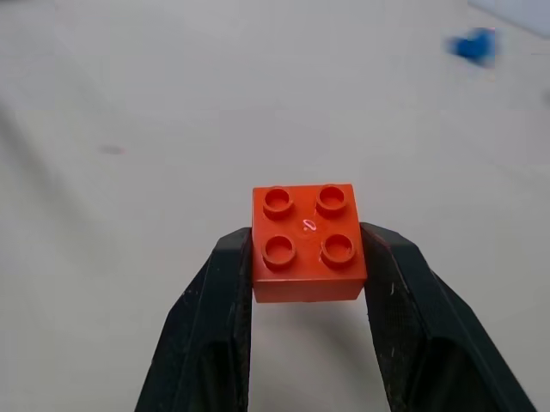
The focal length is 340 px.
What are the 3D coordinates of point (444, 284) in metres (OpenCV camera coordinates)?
(0.034, 0.015, 0.068)

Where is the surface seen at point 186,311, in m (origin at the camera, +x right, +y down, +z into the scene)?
(-0.017, 0.020, 0.065)

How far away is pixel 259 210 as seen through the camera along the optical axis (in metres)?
0.096

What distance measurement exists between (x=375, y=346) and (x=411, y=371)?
0.017m

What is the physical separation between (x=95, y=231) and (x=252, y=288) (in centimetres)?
10.3

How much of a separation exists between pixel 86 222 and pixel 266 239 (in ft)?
0.361

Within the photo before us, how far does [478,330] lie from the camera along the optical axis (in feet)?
0.199

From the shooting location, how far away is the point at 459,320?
2.40 inches

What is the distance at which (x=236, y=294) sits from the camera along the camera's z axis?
0.067m

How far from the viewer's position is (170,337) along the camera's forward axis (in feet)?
0.201

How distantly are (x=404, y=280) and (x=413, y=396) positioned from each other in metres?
0.022

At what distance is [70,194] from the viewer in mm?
165

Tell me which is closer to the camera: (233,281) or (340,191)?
(233,281)

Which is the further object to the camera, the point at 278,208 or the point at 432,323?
the point at 278,208

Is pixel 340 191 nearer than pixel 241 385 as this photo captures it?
No

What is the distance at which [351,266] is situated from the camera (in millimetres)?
86

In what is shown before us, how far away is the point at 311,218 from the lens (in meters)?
0.093
